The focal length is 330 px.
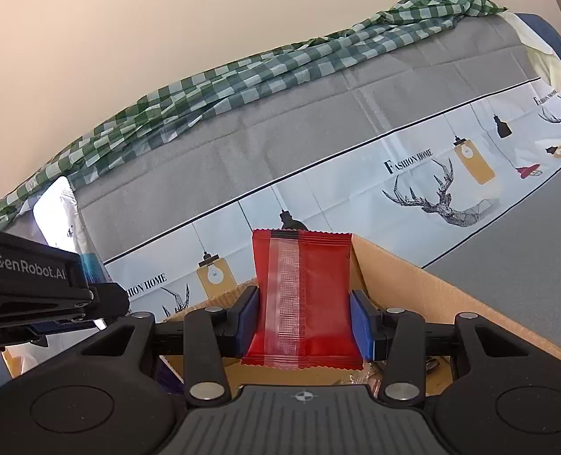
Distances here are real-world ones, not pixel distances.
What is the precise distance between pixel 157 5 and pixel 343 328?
93.5 centimetres

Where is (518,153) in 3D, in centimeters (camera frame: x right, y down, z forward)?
(59.6, -18.4, 65.9)

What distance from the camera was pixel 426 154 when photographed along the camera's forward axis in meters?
0.66

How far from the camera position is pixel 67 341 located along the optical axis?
564mm

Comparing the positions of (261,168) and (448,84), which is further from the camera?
(448,84)

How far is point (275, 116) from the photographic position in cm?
64.6

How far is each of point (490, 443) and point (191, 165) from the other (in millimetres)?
640

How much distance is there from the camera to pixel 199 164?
624 mm

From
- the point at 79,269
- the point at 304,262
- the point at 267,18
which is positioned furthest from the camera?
the point at 267,18

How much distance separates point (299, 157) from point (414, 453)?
62.6cm

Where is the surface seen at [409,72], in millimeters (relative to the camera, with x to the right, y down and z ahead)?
(306, -374, 686)

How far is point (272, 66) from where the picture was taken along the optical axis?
0.64 metres

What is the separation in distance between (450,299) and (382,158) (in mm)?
476

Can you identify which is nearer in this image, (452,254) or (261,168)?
(452,254)

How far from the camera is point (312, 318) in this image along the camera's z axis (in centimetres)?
13.7

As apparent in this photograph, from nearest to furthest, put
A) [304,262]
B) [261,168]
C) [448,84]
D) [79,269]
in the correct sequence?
[79,269], [304,262], [261,168], [448,84]

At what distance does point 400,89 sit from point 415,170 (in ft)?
0.66

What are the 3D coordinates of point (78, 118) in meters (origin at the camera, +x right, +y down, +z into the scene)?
(-0.534, -0.279, 0.715)

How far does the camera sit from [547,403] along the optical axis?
41mm

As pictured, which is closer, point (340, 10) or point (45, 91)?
point (45, 91)

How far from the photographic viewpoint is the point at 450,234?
0.55 metres

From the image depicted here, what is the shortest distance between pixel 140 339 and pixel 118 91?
0.84 m

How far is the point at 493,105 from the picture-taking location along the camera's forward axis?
0.70m
